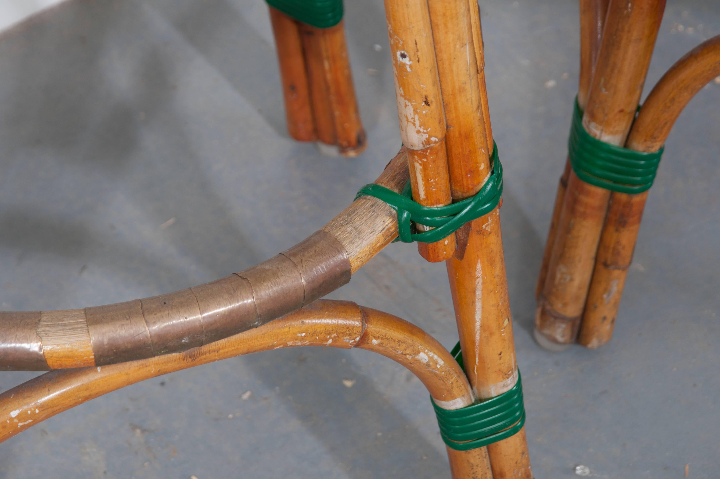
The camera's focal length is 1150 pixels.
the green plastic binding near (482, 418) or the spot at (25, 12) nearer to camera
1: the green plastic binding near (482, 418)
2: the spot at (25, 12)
1: the green plastic binding near (482, 418)
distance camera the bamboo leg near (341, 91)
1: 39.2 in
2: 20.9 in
1: 39.2 in
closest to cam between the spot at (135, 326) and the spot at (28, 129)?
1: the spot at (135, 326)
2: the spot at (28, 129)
1: the spot at (135, 326)
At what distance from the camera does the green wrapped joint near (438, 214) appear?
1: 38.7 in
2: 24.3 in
2: 24.3 in
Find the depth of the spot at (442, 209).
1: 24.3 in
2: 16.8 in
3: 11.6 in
1: 24.3 in
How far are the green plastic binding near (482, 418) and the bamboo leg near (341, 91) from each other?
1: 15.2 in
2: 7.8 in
1: 15.2 in
